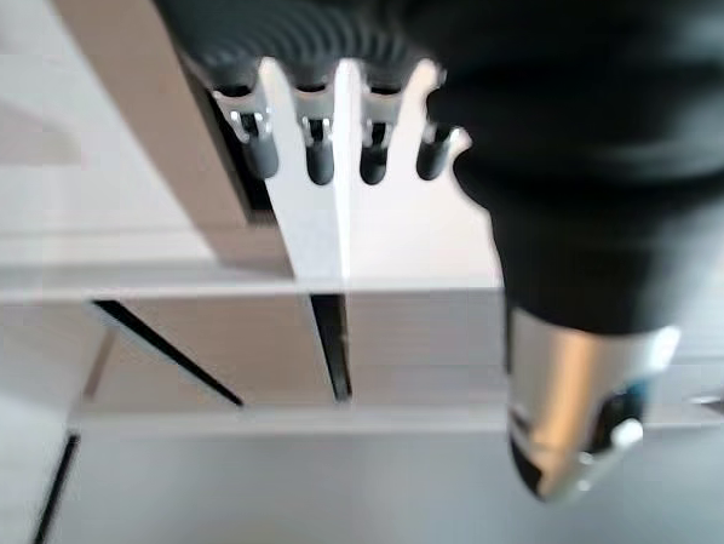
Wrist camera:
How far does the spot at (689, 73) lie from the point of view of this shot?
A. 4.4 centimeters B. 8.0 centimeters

A

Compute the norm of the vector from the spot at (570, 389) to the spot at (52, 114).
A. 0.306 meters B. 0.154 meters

A

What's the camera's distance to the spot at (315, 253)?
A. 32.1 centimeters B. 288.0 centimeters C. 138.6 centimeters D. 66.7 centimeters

A

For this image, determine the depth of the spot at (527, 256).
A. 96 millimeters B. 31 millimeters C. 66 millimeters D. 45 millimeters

C

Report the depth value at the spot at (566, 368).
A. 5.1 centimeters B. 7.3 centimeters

B

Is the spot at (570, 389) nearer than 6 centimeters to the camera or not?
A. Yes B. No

B

